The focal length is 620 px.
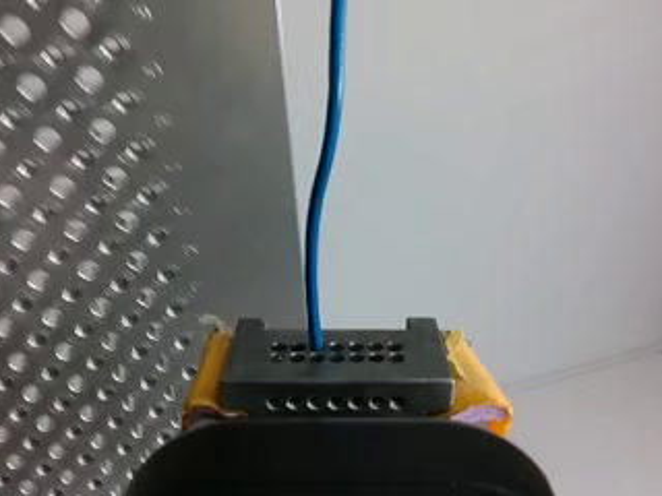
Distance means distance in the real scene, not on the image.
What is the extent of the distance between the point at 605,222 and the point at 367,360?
128.1 cm

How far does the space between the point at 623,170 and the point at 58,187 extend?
1.189 m

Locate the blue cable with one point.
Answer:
(311,249)

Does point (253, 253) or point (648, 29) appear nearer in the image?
point (253, 253)

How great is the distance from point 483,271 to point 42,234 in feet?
3.511

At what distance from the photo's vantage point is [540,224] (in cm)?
122.1

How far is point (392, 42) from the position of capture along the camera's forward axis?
3.123 ft

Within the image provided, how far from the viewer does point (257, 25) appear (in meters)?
0.236

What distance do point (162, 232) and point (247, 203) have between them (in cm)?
3.8

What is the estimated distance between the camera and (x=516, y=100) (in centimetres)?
106.9

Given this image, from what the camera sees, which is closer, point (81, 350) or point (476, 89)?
point (81, 350)

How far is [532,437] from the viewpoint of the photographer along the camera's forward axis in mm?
1302

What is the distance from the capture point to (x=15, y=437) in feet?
0.972

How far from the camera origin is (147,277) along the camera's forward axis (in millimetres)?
275

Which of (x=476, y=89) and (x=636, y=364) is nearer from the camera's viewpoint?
(x=476, y=89)

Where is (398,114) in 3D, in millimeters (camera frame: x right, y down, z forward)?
(108, -215, 1012)

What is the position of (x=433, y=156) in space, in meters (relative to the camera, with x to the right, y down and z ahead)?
(0.175, -0.157, 1.070)

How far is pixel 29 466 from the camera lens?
308mm
